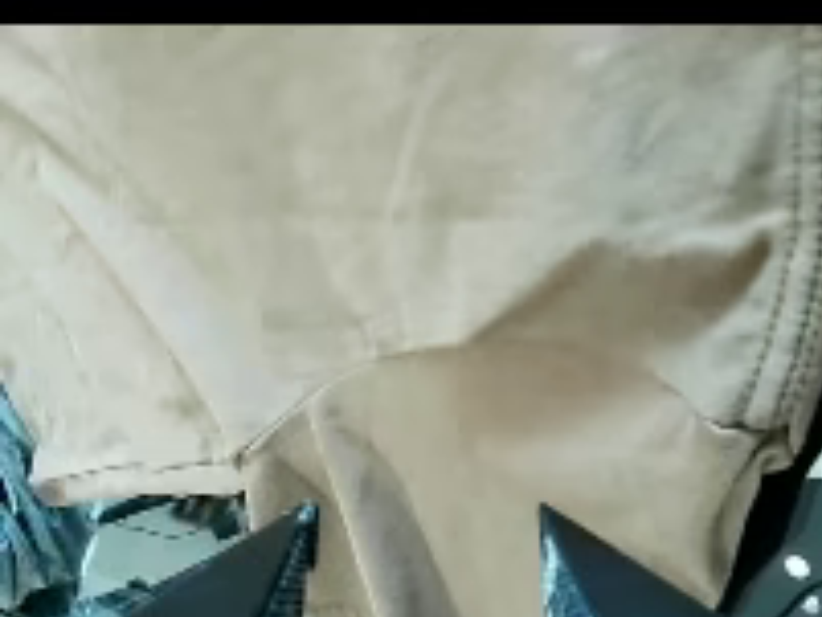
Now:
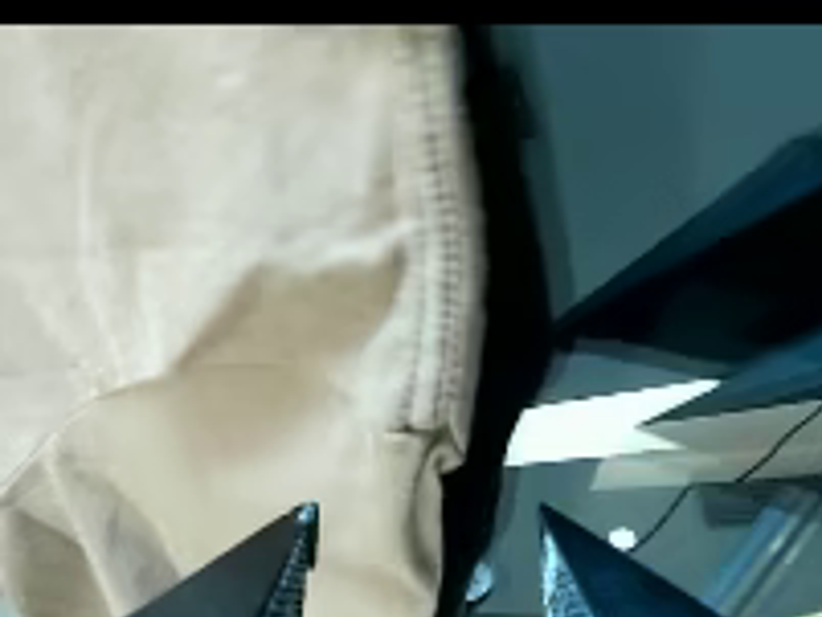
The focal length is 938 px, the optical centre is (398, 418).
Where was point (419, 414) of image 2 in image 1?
[756, 411]
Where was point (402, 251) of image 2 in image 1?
[767, 243]
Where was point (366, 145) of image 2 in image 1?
[743, 130]
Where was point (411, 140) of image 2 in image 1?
[802, 128]
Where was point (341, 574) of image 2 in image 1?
hidden
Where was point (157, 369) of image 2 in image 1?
[452, 337]
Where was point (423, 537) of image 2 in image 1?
[724, 534]
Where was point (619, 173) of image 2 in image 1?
out of view
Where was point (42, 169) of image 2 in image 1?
[365, 133]
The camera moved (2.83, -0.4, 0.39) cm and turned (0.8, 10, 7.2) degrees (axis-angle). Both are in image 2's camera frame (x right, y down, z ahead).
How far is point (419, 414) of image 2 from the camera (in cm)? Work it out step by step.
In image 1: (756, 411)
Lens distortion: small
Corrected for the turn = (756, 411) rotated by (-0.8, -10, -7.2) degrees = (576, 391)
Shift in x = 576 - 419 = 157 px
Pixels from centre = 576 - 398 = 178 px
Depth = (focal length * move right - pixels from centre * move ahead) / shift = (938 * 2.83 - 178 * 0.39) / 157 = (2654.54 - 69.42) / 157 = 2585.12 / 157 = 16.5 cm
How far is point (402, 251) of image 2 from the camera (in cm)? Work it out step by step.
In image 1: (767, 243)
Lens distortion: small
Corrected for the turn = (767, 243) rotated by (-0.8, -10, -7.2) degrees = (566, 232)
Shift in x = 566 - 402 = 164 px
Pixels from centre = 566 - 398 = 168 px
Depth = (focal length * move right - pixels from centre * move ahead) / shift = (938 * 2.83 - 168 * 0.39) / 164 = (2654.54 - 65.52) / 164 = 2589.02 / 164 = 15.8 cm
